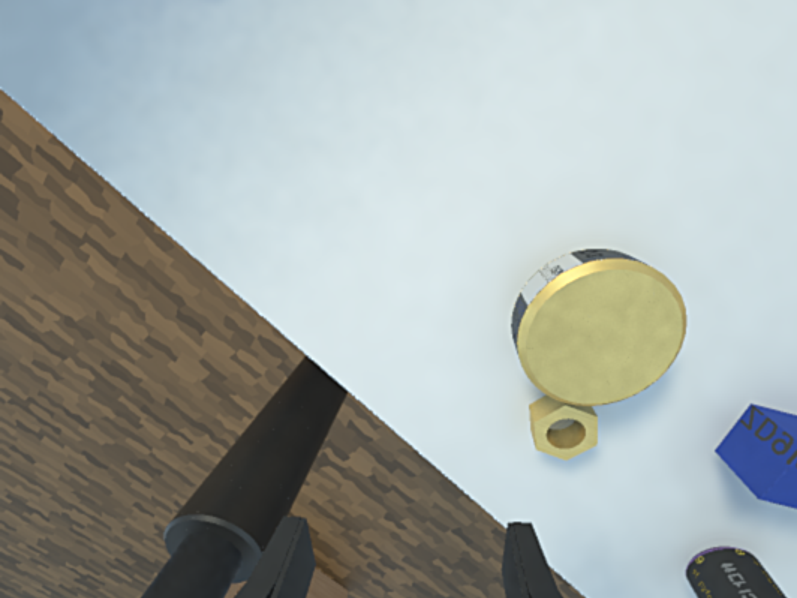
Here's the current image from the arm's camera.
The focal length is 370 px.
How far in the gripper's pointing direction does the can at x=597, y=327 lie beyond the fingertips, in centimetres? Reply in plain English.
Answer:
Roughly 10.4 centimeters.
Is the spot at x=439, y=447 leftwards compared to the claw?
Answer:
no
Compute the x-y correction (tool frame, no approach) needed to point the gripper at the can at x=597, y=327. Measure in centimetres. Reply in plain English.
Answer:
The offset is 9.1 centimeters right and 3.0 centimeters up.
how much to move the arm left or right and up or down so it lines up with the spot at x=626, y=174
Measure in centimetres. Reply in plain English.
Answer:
Needs 10.5 centimeters right and 10.0 centimeters up to point at the spot at x=626, y=174.
